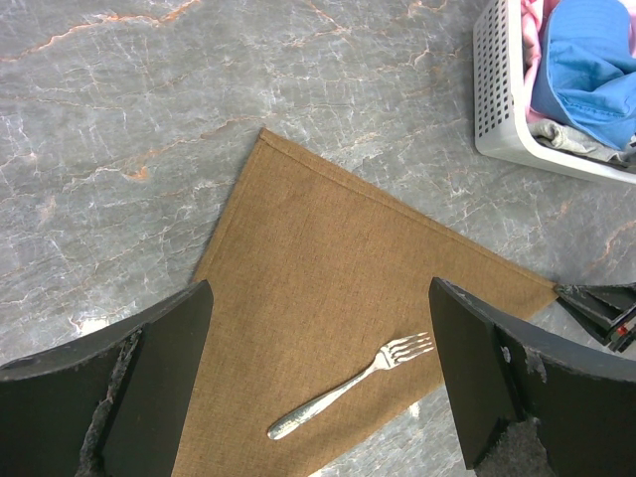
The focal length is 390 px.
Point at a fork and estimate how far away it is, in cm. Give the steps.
Position in the image: (398, 352)
Endpoints: (269, 428), (425, 337)
Apparent size = sqrt((425 - 269)^2 + (428 - 337)^2) = 181 px
Real size: about 20.0 cm
Depth = focal length * real size / apparent size = 390 * 20.0 / 181 = 43.1 cm
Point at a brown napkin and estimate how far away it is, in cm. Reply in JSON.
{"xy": [319, 263], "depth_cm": 40.9}
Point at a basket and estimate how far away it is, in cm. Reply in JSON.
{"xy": [502, 134], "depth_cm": 44.0}
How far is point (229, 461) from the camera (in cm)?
35.2
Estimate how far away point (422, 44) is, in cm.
50.4
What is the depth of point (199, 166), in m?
0.372
